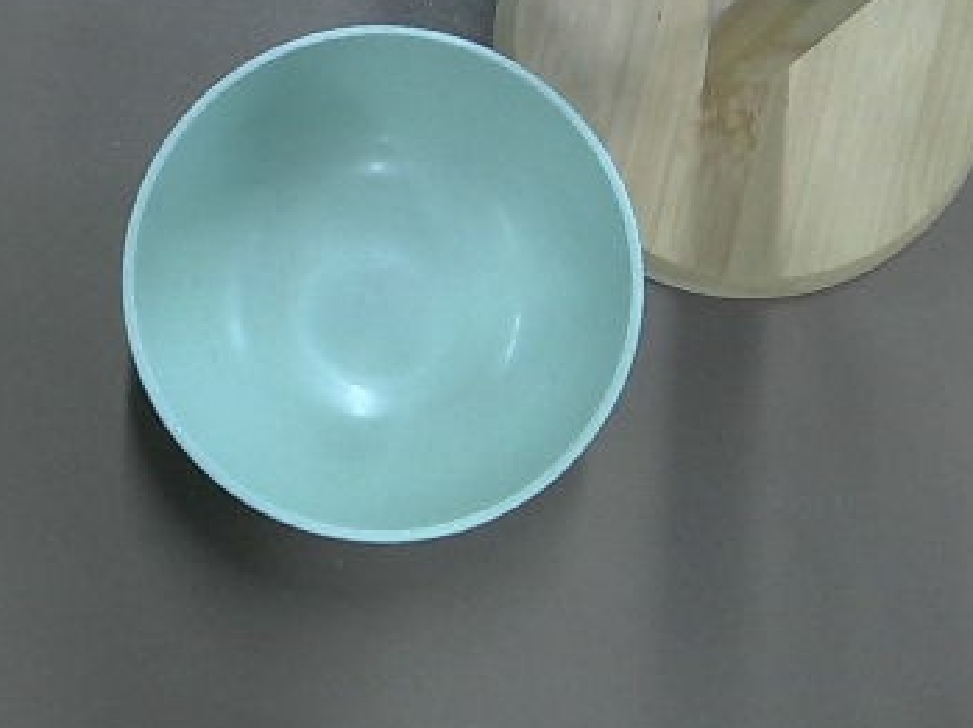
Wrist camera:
- Robot gripper fingers open to 6.6 centimetres: is the green bowl located at column 386, row 249 narrow enough to fit between them?
A: No B: Yes
- A: No
- I need the wooden stand located at column 787, row 152 at the green bowl located at column 386, row 249. Do I move it left or right in the picture?
A: right B: left
- B: left
